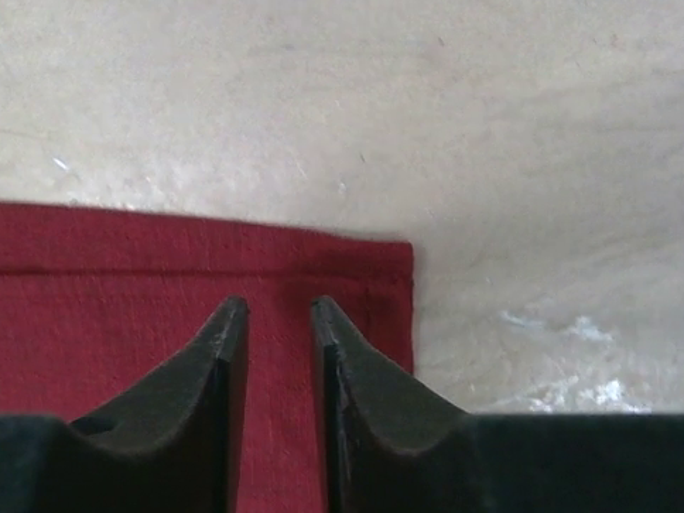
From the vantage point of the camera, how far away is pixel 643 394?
0.534 feet

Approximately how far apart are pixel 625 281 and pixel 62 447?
148 mm

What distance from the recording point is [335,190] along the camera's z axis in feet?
0.531

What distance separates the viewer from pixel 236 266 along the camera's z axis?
17.0 centimetres

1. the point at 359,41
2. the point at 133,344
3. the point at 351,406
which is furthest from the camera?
the point at 133,344

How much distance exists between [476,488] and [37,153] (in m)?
0.171

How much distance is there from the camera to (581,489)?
0.033m

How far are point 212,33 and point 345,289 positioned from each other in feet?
0.250

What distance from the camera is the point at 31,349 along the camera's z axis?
18.7 centimetres

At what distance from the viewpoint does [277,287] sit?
0.170 m

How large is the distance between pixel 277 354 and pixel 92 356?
0.195ft

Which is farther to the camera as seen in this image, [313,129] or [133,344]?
[133,344]

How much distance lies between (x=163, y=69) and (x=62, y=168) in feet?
0.140

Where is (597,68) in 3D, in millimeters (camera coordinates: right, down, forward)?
(59, -44, 147)

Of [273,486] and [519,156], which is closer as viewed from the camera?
[519,156]

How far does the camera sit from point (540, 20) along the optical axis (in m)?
0.146

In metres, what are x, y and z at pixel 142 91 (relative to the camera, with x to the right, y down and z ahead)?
(-0.055, -0.045, 0.163)

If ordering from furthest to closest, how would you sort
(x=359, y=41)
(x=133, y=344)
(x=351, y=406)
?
(x=133, y=344), (x=359, y=41), (x=351, y=406)

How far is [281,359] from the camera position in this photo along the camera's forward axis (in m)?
0.176

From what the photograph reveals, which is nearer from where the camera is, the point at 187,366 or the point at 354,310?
the point at 187,366

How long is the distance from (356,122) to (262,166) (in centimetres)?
2.8

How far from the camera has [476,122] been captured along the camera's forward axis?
153mm

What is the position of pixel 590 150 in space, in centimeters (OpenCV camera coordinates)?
(5.8, -2.5, 15.1)
